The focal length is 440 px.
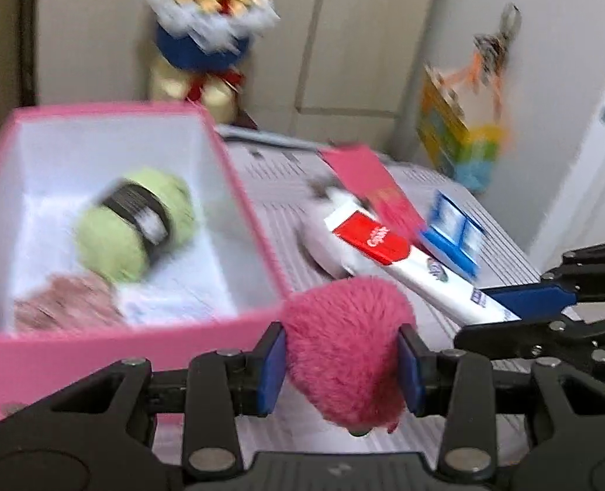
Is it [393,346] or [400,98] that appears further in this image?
[400,98]

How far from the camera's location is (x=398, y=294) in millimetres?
165

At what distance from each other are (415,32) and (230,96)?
632 mm

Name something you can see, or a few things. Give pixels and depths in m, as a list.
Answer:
- fluffy pink pompom [347, 348]: 0.147 m
- bed cover [286, 222]: 0.487 m
- open pink box [99, 348]: 0.198 m
- Colgate toothpaste tube [414, 266]: 0.198 m
- green yarn ball [125, 230]: 0.326 m

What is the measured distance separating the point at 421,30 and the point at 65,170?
43.39 inches

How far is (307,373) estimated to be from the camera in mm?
149

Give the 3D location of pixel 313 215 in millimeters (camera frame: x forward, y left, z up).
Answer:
(432, -11, 30)

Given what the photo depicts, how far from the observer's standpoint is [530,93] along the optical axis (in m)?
0.819

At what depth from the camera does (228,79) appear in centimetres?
86.3

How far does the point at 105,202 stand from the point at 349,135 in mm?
1069

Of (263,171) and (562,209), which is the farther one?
(562,209)

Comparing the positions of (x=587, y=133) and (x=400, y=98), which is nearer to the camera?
(x=587, y=133)

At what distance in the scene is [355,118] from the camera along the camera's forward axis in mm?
1276

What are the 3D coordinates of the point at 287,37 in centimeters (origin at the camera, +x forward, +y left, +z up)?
(103.8, 4.5, 53.6)

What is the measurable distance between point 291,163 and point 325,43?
646mm

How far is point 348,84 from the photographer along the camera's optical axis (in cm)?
119.1

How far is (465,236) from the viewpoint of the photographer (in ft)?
1.625

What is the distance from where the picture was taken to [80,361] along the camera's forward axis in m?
0.200
